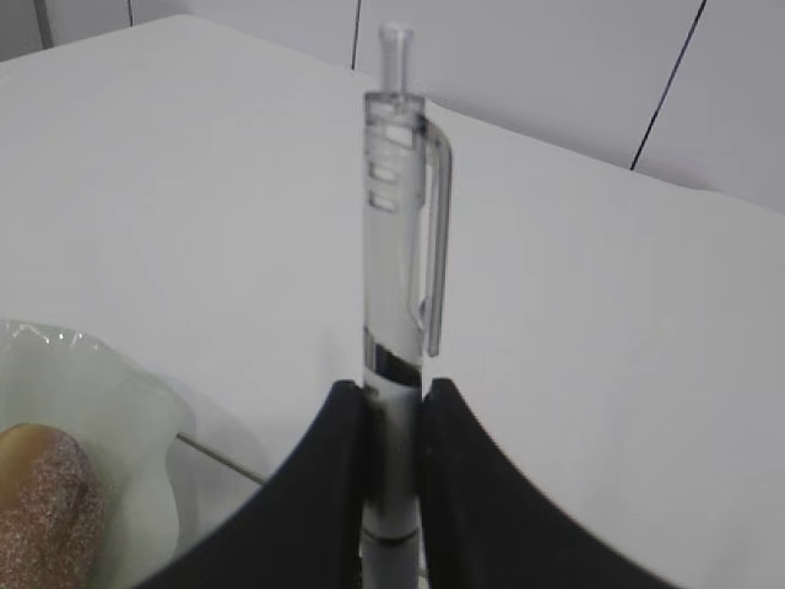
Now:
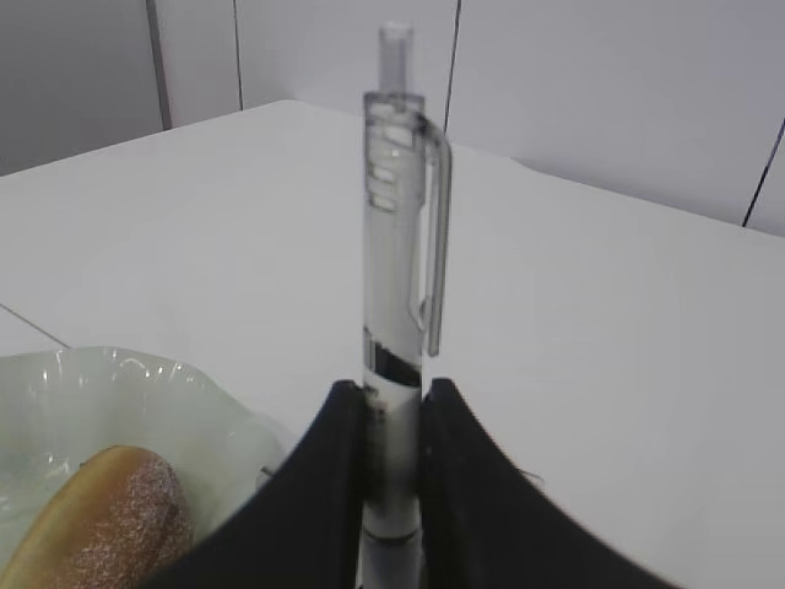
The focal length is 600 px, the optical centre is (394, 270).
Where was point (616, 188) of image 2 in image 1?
[522, 128]
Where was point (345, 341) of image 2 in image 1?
[255, 295]
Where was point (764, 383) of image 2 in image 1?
[642, 325]
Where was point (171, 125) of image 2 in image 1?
[50, 36]
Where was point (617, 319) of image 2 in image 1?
[518, 266]
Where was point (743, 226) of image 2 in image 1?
[633, 170]
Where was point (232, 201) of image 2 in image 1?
[126, 137]
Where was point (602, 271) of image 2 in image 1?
[506, 217]
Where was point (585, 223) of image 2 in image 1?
[492, 167]
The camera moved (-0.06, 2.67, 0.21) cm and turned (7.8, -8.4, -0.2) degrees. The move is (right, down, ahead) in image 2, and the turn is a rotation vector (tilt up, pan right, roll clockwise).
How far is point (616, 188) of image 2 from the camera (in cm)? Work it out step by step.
Match in image 1: (522, 128)
Lens distortion: small
With the camera's turn undone = (522, 128) rotated by (-7.8, 8.4, 0.2) degrees = (614, 209)
Shift in y = 209 - 188 = 21 px
Pixels from centre = 209 - 270 = -61 px
Depth = (focal length × move down - pixels from centre × move ahead) / shift = (600 × 2.67 - (-61) × 0.21) / 21 = (1602 - (-12.81)) / 21 = 1614.81 / 21 = 76.9 cm
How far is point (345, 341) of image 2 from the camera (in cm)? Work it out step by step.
Match in image 1: (255, 295)
Lens distortion: small
With the camera's turn undone = (255, 295) rotated by (-7.8, 8.4, 0.2) degrees = (344, 376)
Shift in y = 376 - 341 = 35 px
Pixels from centre = 376 - 270 = 106 px
Depth = (focal length × move down - pixels from centre × move ahead) / shift = (600 × 2.67 - 106 × 0.21) / 35 = (1602 - 22.26) / 35 = 1579.74 / 35 = 45.1 cm
